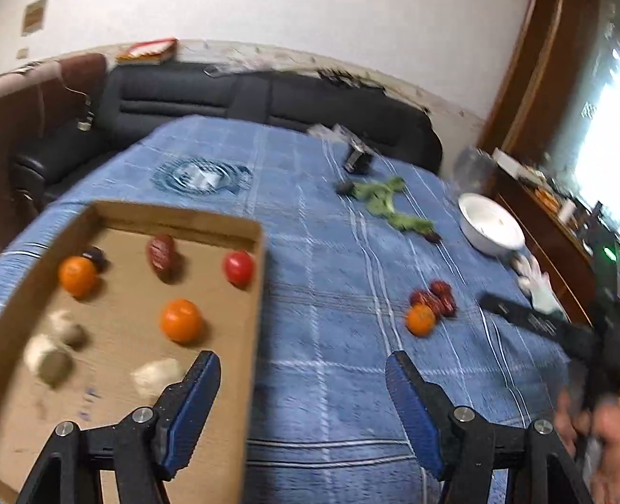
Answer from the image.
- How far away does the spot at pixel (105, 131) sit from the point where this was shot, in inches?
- 45.1 inches
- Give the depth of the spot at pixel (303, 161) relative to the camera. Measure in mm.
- 562 millimeters
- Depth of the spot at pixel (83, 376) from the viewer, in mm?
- 151 millimeters
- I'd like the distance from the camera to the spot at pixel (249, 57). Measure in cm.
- 129.1 centimeters
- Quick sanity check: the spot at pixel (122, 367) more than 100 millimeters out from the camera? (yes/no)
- yes
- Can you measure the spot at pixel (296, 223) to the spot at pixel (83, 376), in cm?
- 29.6 centimeters
